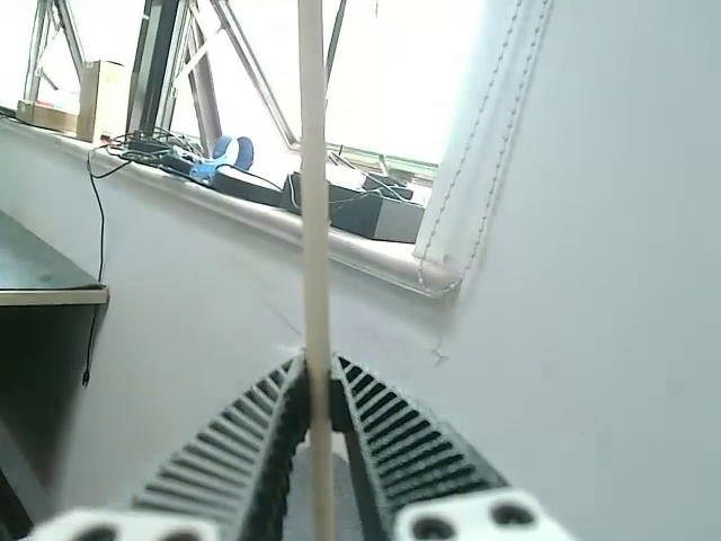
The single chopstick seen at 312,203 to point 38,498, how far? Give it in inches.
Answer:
Roughly 53.8 in.
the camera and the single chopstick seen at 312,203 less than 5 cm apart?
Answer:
no
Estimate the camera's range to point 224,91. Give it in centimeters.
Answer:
The camera is 124.6 cm from point 224,91.
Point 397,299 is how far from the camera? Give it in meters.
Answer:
The depth is 0.562 m.
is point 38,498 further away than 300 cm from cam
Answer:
no
